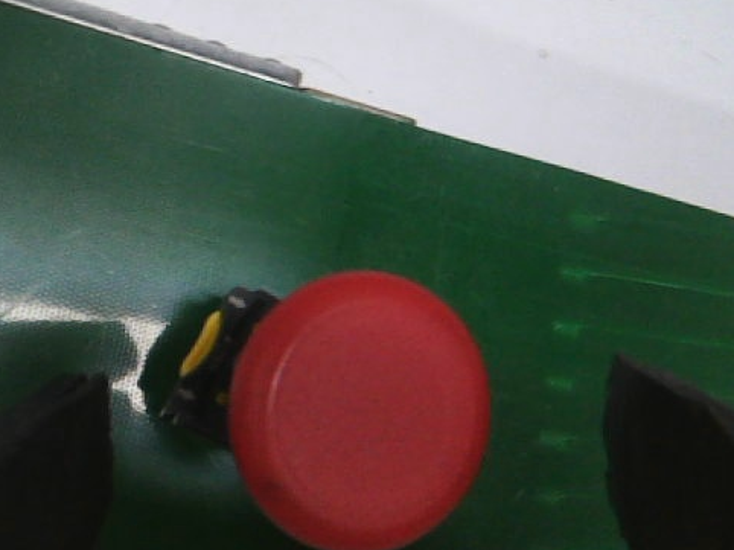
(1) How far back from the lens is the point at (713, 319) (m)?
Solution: 0.22
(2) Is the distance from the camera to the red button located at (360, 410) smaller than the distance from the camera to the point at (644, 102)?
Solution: yes
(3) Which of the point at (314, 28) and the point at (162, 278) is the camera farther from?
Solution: point at (314, 28)
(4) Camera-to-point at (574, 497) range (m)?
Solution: 0.20
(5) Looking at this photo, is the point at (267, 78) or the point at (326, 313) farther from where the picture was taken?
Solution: point at (267, 78)
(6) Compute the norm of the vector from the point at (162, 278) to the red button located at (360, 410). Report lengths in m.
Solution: 0.08
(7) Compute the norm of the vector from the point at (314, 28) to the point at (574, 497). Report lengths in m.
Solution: 0.17
